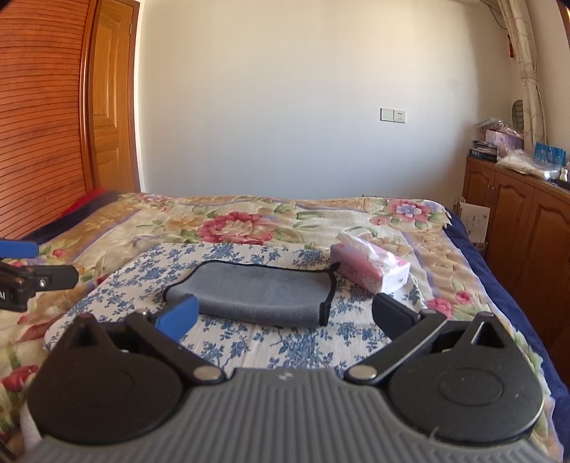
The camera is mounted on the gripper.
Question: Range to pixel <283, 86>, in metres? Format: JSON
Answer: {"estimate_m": 1.55}

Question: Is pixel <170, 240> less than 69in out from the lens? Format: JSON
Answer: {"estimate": true}

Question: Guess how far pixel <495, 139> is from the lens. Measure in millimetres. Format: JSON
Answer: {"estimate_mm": 1170}

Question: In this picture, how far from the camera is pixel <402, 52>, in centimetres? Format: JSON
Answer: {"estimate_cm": 132}

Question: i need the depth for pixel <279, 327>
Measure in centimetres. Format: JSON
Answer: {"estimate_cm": 40}

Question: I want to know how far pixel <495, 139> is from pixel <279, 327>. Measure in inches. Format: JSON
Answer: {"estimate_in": 66}

